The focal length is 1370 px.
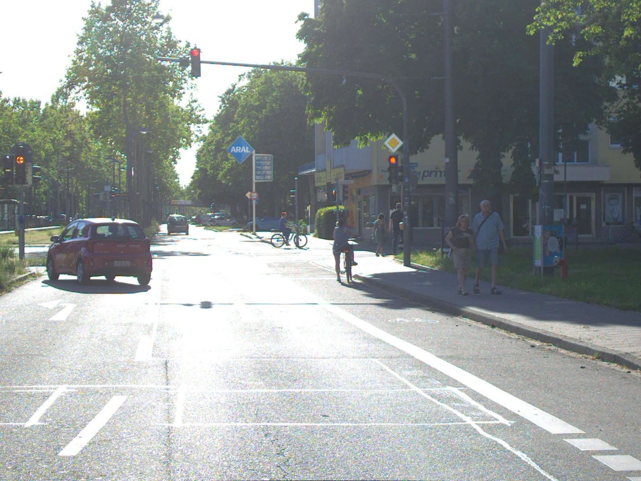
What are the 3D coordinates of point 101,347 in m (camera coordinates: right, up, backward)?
(-2.50, -1.21, -15.66)

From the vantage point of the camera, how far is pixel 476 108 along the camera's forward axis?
48.4 meters

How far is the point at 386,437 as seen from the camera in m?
9.33

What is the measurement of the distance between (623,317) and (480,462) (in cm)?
1106

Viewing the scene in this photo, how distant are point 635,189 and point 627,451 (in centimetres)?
6556

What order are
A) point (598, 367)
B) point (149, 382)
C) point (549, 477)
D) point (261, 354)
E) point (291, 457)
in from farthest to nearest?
point (261, 354)
point (598, 367)
point (149, 382)
point (291, 457)
point (549, 477)

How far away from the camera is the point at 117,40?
7574 cm

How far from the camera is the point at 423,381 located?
1265cm

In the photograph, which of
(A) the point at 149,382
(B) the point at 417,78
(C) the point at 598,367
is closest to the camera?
(A) the point at 149,382

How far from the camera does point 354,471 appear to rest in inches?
317

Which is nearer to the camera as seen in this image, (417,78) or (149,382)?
(149,382)

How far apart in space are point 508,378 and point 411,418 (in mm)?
2864

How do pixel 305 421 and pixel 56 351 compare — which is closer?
pixel 305 421

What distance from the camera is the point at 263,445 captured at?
8863 millimetres

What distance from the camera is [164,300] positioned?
24796mm

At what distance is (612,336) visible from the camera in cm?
1661

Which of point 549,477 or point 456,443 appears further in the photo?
point 456,443

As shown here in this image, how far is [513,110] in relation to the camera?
146ft

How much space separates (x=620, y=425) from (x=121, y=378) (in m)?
4.75

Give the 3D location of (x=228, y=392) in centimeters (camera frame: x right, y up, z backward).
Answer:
(-79, -130, -1180)

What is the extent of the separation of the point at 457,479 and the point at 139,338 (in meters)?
9.62

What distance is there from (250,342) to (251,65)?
2248cm

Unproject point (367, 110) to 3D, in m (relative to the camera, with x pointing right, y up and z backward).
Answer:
(1.46, 4.01, -42.53)
